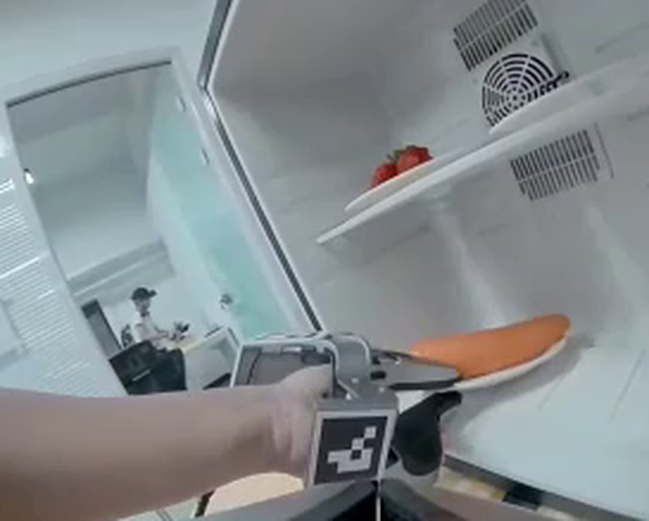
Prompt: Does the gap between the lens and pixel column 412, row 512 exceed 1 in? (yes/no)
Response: Yes.

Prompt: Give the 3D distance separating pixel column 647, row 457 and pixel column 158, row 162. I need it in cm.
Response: 262.0 cm.

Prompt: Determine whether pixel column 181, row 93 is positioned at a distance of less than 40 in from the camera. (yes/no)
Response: No.

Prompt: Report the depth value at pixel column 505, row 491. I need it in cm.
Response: 21.4 cm.

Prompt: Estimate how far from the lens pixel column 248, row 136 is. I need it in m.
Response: 0.325 m.

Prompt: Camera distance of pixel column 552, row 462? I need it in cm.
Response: 17.9 cm.

